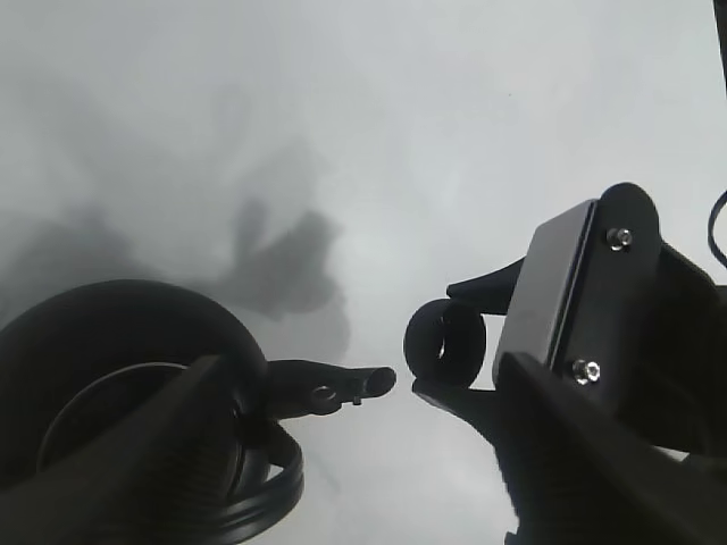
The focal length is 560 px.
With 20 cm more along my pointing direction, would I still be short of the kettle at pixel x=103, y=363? No.
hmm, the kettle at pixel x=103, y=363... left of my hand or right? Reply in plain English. To line up with the kettle at pixel x=103, y=363, the gripper must shift left.
